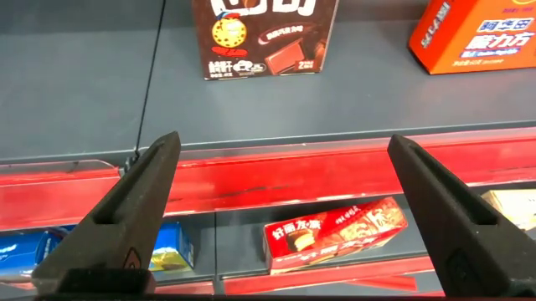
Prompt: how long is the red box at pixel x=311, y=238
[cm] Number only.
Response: 24.7

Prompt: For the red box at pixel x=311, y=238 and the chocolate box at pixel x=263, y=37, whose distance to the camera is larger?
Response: red box

